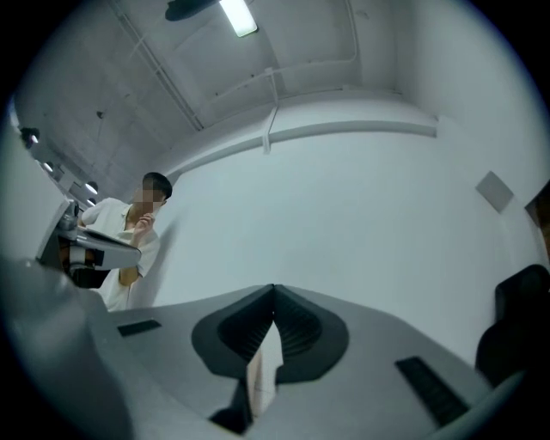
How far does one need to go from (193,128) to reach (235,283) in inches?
106.67

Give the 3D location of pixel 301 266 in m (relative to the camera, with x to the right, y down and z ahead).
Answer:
(0.076, 0.146, 0.395)

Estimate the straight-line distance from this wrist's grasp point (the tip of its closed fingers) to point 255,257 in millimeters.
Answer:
367

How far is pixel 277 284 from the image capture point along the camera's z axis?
15.34 inches

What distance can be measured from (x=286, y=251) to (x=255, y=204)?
271 mm

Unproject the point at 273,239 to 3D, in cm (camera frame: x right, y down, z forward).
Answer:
(-1.3, 6.8, 47.2)

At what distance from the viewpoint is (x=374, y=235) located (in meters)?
0.367

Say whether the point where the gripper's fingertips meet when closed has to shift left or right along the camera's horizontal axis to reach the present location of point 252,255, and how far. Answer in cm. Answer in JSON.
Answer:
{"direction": "left", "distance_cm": 8.5}

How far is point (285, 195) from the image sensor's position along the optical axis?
22.05 inches

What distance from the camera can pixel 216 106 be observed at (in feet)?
5.053

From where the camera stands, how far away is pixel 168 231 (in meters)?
0.728

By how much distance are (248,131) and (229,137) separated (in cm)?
24.1

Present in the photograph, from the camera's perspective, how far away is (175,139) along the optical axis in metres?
2.158

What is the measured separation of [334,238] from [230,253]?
39.4 cm

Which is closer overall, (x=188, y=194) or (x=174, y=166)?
(x=188, y=194)

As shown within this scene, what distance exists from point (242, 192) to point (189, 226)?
14.86 inches

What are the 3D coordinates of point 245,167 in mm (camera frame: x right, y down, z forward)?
(-204, -343, 783)

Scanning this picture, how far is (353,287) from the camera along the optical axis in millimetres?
317

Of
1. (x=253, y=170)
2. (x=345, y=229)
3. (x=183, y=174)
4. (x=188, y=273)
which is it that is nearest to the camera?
(x=345, y=229)

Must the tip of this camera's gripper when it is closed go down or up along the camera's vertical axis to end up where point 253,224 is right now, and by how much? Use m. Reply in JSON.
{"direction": "up", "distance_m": 0.036}

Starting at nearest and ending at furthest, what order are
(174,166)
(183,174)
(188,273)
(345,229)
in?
(345,229) → (188,273) → (183,174) → (174,166)

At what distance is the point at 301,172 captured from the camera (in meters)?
0.605

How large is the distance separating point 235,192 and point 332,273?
591 millimetres

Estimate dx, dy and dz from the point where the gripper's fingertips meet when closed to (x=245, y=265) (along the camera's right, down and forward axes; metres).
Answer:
(-0.110, 0.110, 0.347)

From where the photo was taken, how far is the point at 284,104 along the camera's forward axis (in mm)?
1153

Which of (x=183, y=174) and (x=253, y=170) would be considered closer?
(x=253, y=170)

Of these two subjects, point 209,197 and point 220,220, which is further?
point 209,197
